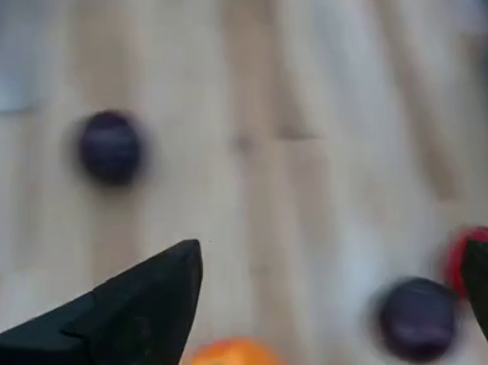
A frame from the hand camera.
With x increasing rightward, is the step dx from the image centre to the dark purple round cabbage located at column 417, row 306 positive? Yes.
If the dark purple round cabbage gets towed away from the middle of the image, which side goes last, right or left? Left.
